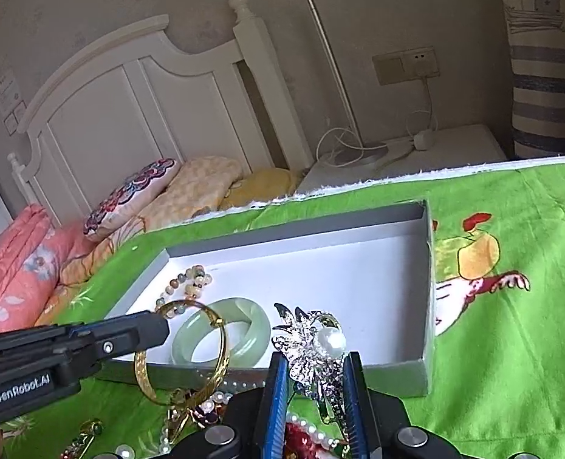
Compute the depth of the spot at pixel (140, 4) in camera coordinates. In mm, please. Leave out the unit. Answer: 1056
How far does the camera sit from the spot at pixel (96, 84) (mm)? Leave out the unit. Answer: 1220
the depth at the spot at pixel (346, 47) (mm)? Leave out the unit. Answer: 957
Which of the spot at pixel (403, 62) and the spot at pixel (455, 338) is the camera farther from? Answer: spot at pixel (403, 62)
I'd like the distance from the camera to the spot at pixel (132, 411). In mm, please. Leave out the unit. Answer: 246
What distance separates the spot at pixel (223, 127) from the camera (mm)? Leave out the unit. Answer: 1164
